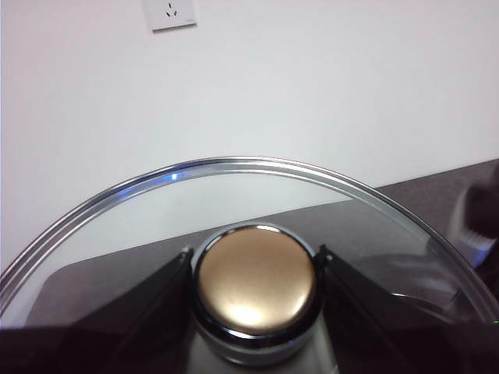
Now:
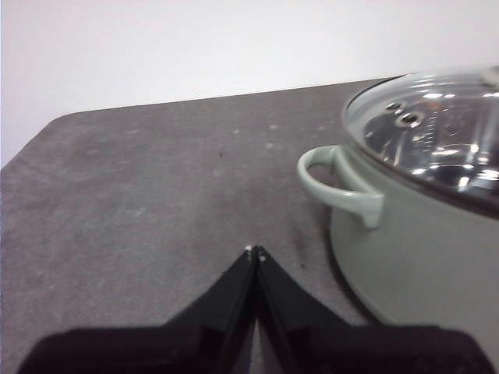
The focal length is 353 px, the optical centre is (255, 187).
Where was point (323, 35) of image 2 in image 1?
[274, 183]
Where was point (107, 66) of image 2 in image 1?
[93, 227]
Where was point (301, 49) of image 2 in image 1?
[258, 194]
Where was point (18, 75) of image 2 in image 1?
[12, 244]
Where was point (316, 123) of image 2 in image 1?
hidden
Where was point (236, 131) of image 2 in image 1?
hidden
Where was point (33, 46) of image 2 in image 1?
[26, 221]
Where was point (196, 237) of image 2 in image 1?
out of view
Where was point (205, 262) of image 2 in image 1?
out of view
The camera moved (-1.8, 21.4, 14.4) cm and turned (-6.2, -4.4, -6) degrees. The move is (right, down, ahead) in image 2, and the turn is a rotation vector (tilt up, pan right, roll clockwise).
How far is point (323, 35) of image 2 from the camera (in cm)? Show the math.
In image 1: (274, 183)
Lens distortion: small
Without the rotation = (274, 183) rotated by (6.2, 4.4, 6) degrees = (304, 148)
Shift in y = 148 - 35 = 113 px
Pixels from centre = 148 - 187 = -39 px
Depth = (focal length * move down - pixels from centre * move ahead) / shift = (353 * 21.4 - (-39) * 14.4) / 113 = (7554.2 - (-561.6)) / 113 = 8115.8 / 113 = 71.8 cm
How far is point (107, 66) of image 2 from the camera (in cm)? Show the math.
In image 1: (93, 227)
Lens distortion: small
Without the rotation = (93, 227) rotated by (6.2, 4.4, 6) degrees = (124, 173)
Shift in y = 173 - 66 = 107 px
Pixels from centre = 173 - 187 = -14 px
Depth = (focal length * move down - pixels from centre * move ahead) / shift = (353 * 21.4 - (-14) * 14.4) / 107 = (7554.2 - (-201.6)) / 107 = 7755.8 / 107 = 72.5 cm
